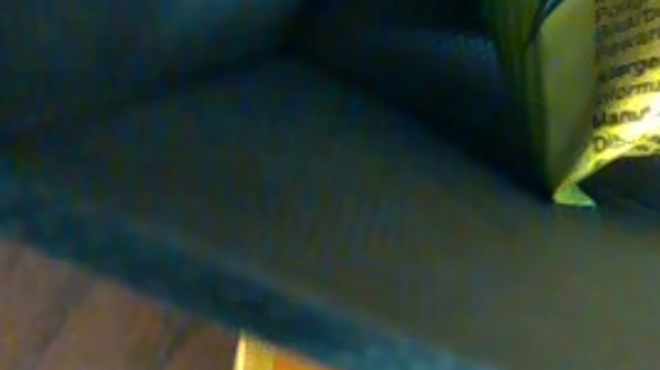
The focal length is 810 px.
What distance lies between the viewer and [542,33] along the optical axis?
0.229 ft

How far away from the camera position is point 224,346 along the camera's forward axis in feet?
0.368

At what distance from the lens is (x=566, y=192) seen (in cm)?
6.8

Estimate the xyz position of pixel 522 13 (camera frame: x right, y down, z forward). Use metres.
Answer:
(0.018, -0.016, 0.073)

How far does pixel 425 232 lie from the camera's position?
0.044m

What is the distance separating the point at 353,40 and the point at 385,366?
0.074 m

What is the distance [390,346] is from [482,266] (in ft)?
0.047

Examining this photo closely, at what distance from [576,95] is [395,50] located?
3.7 cm

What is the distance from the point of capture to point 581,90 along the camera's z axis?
0.212ft

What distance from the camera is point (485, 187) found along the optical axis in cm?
6.3

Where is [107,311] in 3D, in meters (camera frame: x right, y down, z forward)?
(-0.030, 0.018, 0.113)

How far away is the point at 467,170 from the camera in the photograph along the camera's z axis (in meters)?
0.067

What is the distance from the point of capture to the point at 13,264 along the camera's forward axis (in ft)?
0.371

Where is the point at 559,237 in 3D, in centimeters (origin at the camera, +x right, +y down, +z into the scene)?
(1.6, 0.4, 5.6)

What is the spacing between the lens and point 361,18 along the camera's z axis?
99 millimetres
